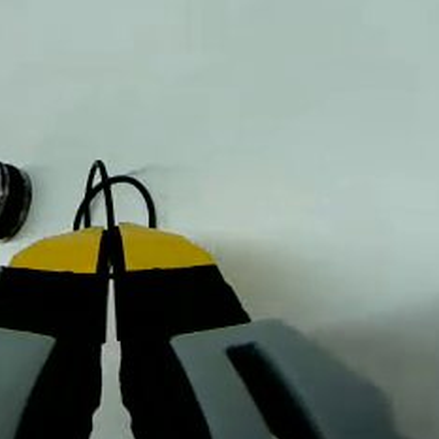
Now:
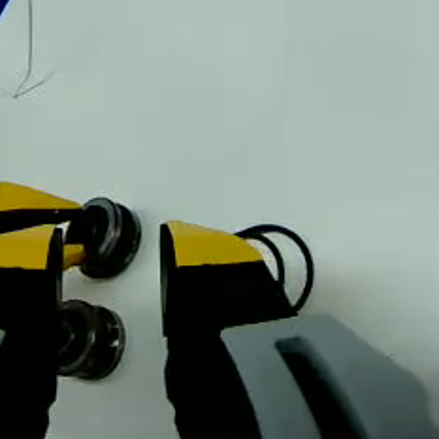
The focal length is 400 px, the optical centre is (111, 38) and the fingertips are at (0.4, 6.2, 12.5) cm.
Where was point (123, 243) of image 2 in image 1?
[13, 202]
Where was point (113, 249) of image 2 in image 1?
[4, 209]
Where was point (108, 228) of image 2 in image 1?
out of view
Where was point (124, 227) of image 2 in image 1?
[13, 186]
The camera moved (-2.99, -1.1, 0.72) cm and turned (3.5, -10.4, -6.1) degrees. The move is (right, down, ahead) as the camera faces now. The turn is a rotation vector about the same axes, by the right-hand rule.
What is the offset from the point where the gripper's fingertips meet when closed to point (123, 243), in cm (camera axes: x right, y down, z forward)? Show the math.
In image 1: (13, 202)
Lens distortion: too large to triangulate
Depth ≈ 18.0 cm
Right of the camera ≈ 0.6 cm
Down from the camera ≈ 10.2 cm
Offset = (right, down, depth) - fingertips = (0.6, 10.2, 18.0) - (0.4, 6.2, 12.5) = (0.2, 4.0, 5.5) cm
Would the fingertips close on that exact spot? no
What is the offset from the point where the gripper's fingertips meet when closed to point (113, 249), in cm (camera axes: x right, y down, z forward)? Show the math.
In image 1: (4, 209)
Lens distortion: too large to triangulate
Depth ≈ 17.7 cm
Right of the camera ≈ 0.1 cm
Down from the camera ≈ 10.3 cm
Offset = (right, down, depth) - fingertips = (0.1, 10.3, 17.7) - (0.4, 6.2, 12.5) = (-0.3, 4.1, 5.2) cm
Would the fingertips close on that exact spot? no
